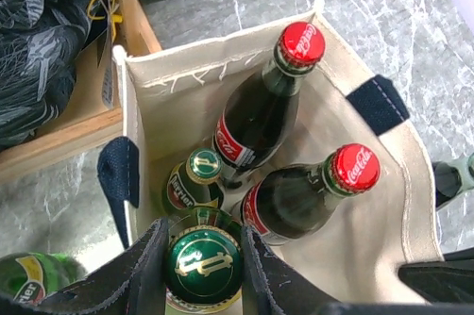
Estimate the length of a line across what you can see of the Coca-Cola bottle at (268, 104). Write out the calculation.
Physical size: about 5.3 cm
Endpoints: (241, 83), (293, 125)
Size in pixels = sqrt((293 - 241)^2 + (125 - 83)^2) = 67 px
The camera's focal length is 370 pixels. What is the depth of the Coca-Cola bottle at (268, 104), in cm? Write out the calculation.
Distance from the camera = focal length * physical size / size in pixels = 370 * 5.3 / 67 = 29.3 cm
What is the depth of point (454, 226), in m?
0.524
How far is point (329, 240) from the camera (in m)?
0.376
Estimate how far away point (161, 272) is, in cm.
9.3
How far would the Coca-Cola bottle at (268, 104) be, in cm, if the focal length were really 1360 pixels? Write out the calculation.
Distance from the camera = focal length * physical size / size in pixels = 1360 * 5.3 / 67 = 107.6 cm
